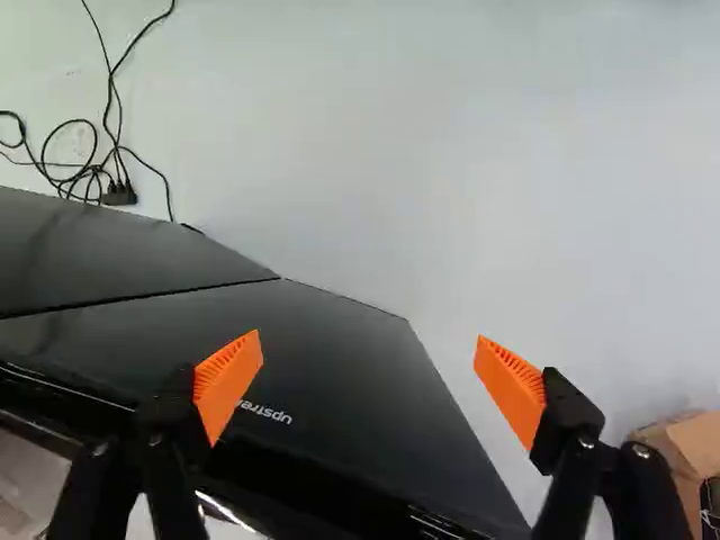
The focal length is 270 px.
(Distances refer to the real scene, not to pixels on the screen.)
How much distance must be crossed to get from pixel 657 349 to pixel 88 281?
1.56 meters

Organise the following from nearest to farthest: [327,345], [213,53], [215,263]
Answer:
[327,345] → [215,263] → [213,53]

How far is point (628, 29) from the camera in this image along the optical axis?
905 millimetres

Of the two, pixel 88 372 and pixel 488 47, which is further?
pixel 488 47

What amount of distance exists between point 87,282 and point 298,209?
68.9 centimetres

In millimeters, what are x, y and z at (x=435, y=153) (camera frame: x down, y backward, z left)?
(-447, -945, -232)

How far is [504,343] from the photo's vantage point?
0.97 m

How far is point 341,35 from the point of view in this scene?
925 millimetres

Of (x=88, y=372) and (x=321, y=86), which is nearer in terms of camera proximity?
(x=88, y=372)

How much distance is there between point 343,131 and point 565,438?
1.04 m

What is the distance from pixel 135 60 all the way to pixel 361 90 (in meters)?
0.83

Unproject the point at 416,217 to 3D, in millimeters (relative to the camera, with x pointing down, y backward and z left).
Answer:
(-224, -957, -166)

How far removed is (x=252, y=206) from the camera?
0.96 m

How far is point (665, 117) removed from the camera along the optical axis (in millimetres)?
920

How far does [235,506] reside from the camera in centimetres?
16.6

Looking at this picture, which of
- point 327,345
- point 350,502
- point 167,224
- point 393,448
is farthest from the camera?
point 167,224

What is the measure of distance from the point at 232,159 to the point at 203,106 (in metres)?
0.21

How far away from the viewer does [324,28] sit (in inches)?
36.40

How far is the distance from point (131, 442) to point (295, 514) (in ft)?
0.38

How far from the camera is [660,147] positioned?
92.6 centimetres

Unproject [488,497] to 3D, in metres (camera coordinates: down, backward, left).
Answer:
(0.172, -0.210, -0.094)

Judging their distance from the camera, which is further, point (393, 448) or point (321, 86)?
point (321, 86)

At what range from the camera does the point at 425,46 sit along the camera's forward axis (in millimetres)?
924
